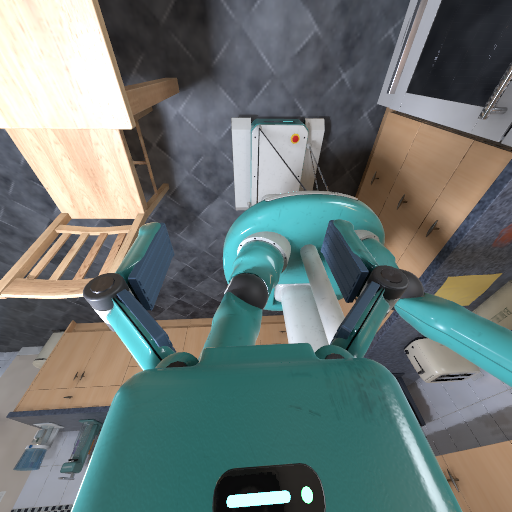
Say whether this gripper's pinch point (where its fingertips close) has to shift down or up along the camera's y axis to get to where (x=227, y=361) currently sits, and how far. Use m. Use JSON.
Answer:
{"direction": "down", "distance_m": 0.041}

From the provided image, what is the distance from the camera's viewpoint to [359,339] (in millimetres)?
79

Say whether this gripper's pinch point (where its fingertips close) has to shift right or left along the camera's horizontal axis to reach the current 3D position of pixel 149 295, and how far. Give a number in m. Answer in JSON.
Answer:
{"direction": "left", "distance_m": 0.046}

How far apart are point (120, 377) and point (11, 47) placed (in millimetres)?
2333

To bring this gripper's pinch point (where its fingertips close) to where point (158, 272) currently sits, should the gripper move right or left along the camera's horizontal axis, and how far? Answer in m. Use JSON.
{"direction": "left", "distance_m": 0.047}

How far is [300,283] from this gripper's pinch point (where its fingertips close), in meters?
0.675

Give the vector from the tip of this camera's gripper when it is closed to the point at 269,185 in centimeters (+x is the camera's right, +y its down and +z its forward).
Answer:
(8.5, -40.9, 115.2)

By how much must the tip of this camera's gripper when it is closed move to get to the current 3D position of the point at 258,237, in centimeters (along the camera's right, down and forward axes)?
(1.1, -3.9, 46.1)

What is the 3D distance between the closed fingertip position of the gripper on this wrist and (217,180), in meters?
1.450

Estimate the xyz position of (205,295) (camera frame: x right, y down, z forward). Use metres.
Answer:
(-0.536, 0.419, 2.290)

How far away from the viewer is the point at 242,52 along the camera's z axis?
3.459ft

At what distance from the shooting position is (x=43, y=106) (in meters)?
0.555

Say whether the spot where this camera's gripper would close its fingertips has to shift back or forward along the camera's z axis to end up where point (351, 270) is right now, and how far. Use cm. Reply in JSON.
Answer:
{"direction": "back", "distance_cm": 3.1}

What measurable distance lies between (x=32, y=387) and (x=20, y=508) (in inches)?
36.45

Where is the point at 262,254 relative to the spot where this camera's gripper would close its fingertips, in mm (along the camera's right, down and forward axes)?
(22, 8, 431)

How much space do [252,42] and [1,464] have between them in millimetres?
3868

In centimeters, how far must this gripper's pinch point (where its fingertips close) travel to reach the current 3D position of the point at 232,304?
32.2

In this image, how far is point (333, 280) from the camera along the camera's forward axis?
77.9 cm

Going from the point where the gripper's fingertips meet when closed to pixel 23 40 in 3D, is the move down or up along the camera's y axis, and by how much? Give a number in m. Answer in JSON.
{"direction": "up", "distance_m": 0.464}

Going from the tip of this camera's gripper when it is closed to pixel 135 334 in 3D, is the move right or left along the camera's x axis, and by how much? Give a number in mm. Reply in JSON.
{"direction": "left", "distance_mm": 39}
